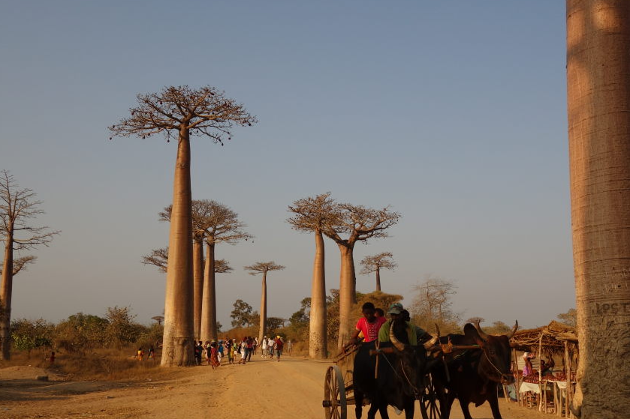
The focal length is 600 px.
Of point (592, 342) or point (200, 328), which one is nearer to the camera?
point (592, 342)

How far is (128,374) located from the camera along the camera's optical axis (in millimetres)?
21817

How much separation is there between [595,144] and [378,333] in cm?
451

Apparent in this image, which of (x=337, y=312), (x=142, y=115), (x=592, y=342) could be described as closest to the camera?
(x=592, y=342)

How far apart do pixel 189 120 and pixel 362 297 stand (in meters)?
16.0

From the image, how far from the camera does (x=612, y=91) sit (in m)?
8.67

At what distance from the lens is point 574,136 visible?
904 centimetres

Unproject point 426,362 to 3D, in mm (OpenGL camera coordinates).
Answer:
(1188, -1640, -6335)

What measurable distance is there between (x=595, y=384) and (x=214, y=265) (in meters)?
37.2

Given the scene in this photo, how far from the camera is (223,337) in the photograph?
6042 centimetres

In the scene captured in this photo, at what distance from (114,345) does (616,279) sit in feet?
123

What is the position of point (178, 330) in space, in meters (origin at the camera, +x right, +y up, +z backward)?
(-5.65, -5.02, -24.65)

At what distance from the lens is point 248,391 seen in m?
14.5

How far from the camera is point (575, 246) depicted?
29.0ft

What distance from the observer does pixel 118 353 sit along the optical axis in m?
34.9

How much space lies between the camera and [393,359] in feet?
21.1

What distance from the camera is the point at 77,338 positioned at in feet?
109

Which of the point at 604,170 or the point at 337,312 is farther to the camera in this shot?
the point at 337,312

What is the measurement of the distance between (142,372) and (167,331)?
2615 mm

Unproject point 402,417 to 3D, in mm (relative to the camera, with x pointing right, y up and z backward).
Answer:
(1437, -3407, -9684)

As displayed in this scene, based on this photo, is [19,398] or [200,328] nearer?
[19,398]

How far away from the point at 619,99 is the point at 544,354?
712 cm

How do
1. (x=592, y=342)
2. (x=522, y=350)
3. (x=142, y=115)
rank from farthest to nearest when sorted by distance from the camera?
1. (x=142, y=115)
2. (x=522, y=350)
3. (x=592, y=342)
